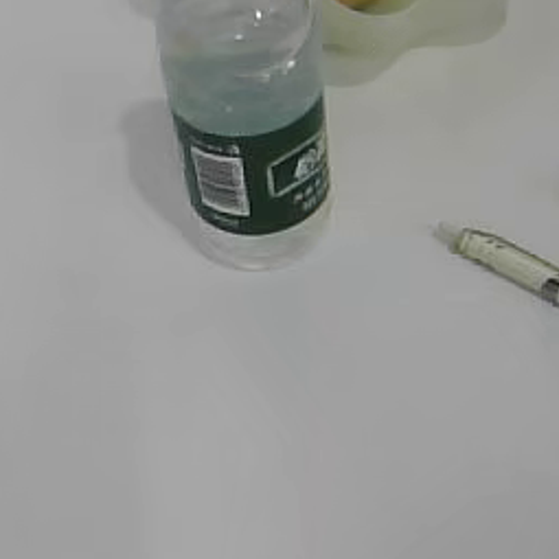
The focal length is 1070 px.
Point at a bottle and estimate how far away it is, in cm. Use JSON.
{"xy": [235, 23], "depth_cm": 36.5}
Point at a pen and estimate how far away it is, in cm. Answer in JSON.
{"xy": [478, 246], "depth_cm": 45.2}
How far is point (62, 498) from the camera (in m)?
0.394
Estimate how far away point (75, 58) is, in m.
0.541
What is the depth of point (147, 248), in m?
0.464
